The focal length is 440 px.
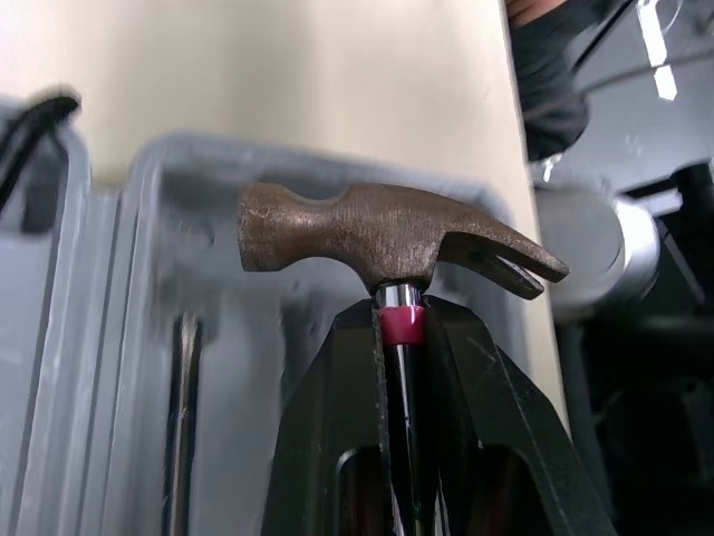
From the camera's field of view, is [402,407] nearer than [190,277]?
Yes

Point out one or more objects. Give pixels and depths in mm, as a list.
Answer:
- hammer (380, 236): 93 mm

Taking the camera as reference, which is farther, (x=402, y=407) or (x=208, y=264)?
(x=208, y=264)

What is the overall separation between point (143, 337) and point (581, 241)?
0.265 metres

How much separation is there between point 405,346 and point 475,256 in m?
0.029

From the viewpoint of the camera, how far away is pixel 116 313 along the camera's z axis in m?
0.096

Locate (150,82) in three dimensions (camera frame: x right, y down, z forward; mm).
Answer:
(-60, -53, 123)

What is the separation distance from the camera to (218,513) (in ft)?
0.323

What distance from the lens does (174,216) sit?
0.357 feet

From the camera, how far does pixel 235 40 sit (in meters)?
0.138

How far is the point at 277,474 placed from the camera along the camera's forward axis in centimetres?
5.7

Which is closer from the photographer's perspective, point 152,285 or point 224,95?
point 152,285

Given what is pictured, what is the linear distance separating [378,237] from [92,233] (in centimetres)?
6.4

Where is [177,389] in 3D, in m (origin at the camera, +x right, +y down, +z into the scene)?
(-0.043, 0.028, 0.102)

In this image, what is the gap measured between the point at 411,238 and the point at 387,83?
3.44 inches

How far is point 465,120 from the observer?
0.166m

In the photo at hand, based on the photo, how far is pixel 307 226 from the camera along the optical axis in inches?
3.64

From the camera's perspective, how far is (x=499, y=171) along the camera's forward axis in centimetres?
16.6
